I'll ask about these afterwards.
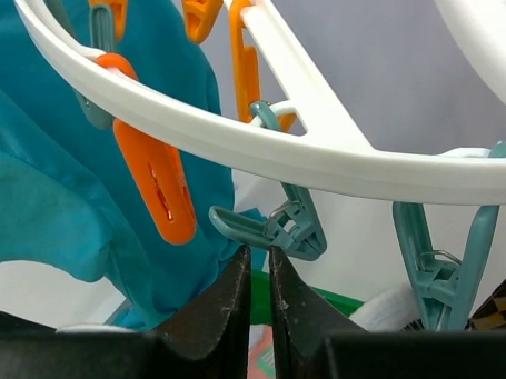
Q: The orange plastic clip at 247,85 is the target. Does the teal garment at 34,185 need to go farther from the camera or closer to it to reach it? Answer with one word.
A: closer
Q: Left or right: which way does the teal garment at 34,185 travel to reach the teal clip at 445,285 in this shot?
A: right
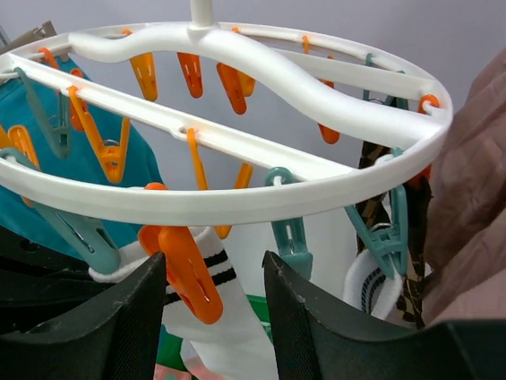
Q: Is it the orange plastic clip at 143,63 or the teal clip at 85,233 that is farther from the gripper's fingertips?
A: orange plastic clip
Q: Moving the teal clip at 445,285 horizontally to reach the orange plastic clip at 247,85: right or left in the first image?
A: left
